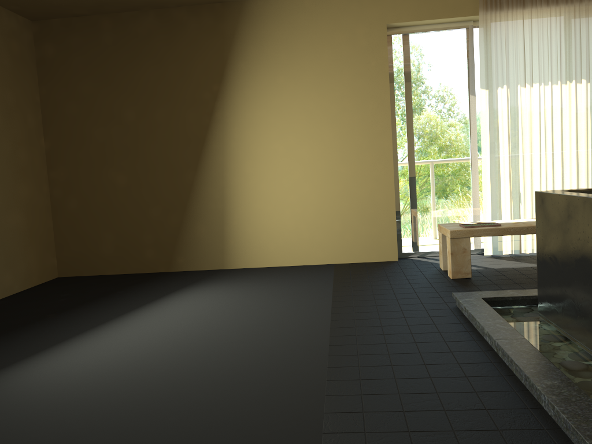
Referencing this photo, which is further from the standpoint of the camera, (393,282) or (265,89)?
(265,89)

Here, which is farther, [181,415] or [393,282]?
[393,282]

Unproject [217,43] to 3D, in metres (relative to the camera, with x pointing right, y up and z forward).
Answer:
(-0.78, 1.70, 5.10)

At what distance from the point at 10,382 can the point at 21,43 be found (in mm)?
3781

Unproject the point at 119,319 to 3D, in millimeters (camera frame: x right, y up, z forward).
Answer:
(-1238, -738, 3595)

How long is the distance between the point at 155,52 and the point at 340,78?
1.88 metres

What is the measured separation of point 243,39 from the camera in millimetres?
5073

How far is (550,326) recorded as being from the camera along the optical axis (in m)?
2.81

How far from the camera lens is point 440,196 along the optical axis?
520cm

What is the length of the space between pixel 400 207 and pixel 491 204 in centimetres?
87

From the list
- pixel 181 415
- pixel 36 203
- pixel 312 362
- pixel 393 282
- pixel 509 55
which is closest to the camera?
pixel 181 415

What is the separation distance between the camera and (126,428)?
1.99 m

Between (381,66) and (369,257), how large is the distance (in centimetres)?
188

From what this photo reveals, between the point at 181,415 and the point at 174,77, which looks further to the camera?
the point at 174,77

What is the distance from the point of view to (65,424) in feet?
6.75

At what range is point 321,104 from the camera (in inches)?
199

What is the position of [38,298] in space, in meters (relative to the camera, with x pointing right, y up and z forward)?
(-2.24, -0.73, 4.45)

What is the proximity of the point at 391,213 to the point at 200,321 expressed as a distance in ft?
7.95

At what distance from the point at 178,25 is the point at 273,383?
157 inches

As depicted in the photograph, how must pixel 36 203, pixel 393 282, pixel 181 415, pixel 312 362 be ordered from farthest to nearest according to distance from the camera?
pixel 36 203
pixel 393 282
pixel 312 362
pixel 181 415

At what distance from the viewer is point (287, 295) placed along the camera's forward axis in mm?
3989

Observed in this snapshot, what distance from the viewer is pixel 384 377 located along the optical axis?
2.31 meters

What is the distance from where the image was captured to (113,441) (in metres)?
1.89
